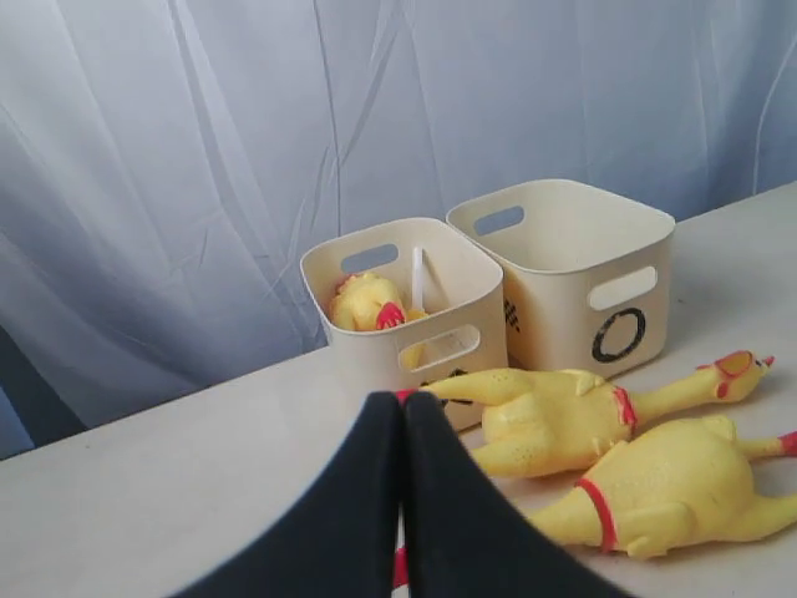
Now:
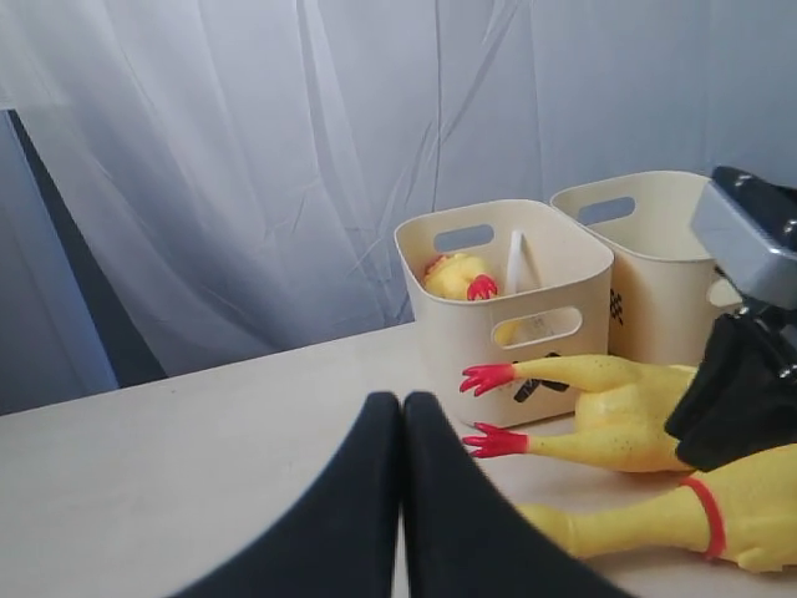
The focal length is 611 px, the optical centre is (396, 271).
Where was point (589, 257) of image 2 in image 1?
[483, 274]
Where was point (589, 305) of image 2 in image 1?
[485, 323]
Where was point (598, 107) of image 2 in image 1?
[485, 119]
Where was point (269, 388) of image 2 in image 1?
[189, 431]
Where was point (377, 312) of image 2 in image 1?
[295, 334]
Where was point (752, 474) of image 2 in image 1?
[634, 468]
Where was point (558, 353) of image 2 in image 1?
[462, 369]
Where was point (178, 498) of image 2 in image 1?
[102, 562]
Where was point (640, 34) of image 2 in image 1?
[516, 48]
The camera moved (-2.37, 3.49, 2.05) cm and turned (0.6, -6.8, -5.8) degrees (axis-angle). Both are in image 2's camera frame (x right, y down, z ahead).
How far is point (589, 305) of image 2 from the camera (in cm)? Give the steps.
Same point in image 1: (485, 323)
Lens distortion: small
With the camera's turn undone = (485, 323) rotated by (-0.6, 6.8, 5.8) degrees = (554, 343)
Disparity in y = 343 - 305 = 38 px
Pixels from centre = 343 - 271 = 72 px
Depth = (focal length * move down - pixels from centre * move ahead) / disparity = (611 * 3.49 - 72 * 2.05) / 38 = (2132.39 - 147.6) / 38 = 1984.79 / 38 = 52.2 cm
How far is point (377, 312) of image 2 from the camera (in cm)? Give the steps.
Same point in image 1: (295, 334)
Lens distortion: small
With the camera's turn undone = (295, 334) rotated by (-0.6, 6.8, 5.8) degrees = (362, 333)
Disparity in y = 333 - 312 = 21 px
Pixels from centre = 333 - 271 = 62 px
Depth = (focal length * move down - pixels from centre * move ahead) / disparity = (611 * 3.49 - 62 * 2.05) / 21 = (2132.39 - 127.1) / 21 = 2005.29 / 21 = 95.5 cm
